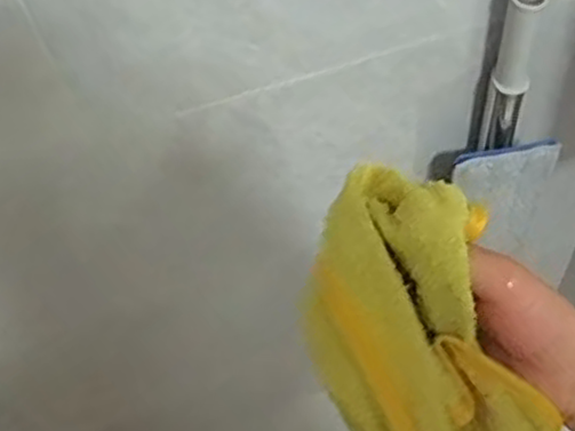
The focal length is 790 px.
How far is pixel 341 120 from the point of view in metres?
0.770

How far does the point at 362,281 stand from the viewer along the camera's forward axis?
14.12 inches

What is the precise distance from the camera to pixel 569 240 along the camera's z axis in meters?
1.329

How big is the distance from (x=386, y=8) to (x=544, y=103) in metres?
0.266

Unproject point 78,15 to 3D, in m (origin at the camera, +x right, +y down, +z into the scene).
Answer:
(-0.145, -0.142, 0.574)

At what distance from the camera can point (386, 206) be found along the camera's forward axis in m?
0.359

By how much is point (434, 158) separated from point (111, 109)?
365 millimetres

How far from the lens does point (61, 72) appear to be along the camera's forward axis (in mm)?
618

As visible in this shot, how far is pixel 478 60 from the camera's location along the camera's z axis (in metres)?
0.756

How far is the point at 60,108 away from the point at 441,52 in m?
0.344

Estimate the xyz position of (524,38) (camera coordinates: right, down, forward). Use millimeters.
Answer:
(214, -160, 684)

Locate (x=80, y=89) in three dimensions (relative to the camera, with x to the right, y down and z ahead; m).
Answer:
(-0.158, -0.099, 0.640)

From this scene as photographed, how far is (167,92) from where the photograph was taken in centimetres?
67.3

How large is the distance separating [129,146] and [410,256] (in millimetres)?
437

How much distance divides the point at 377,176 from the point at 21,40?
0.333 metres

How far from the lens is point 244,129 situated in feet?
2.410

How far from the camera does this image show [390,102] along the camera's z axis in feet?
2.568
